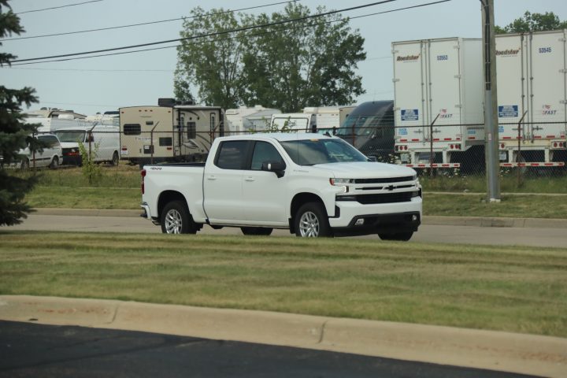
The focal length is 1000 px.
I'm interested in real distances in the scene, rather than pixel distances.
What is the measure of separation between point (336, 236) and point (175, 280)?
5.49 metres

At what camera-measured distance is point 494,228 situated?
69.7 ft

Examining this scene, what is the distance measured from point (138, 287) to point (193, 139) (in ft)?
112

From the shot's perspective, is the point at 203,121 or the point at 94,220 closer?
the point at 94,220

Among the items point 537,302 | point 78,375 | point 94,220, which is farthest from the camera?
point 94,220

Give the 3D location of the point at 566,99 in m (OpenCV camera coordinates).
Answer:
(8.37, -2.64, 29.72)

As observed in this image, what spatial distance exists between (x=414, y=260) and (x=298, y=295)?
9.56 feet

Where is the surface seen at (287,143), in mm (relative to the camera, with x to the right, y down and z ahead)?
(60, -760, 16875)

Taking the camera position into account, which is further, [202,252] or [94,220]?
[94,220]

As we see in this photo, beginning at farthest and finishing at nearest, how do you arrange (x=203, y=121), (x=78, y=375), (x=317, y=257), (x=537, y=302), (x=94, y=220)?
(x=203, y=121) → (x=94, y=220) → (x=317, y=257) → (x=537, y=302) → (x=78, y=375)

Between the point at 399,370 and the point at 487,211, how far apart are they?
52.9 feet

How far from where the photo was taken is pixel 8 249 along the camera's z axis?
14297mm

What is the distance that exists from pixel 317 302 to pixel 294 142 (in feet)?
25.9

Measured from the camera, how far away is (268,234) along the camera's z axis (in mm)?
18406

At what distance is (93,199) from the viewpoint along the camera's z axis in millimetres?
29047

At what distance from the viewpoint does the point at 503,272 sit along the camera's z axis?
35.8 ft

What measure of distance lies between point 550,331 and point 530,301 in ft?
4.25

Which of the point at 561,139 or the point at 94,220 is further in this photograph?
the point at 561,139

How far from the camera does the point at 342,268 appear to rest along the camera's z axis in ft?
37.4

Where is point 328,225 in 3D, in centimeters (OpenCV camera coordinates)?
(70, 57, 1563)

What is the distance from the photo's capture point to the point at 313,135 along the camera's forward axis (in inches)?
689

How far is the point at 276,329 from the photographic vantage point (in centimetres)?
862

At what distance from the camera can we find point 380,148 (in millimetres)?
35750
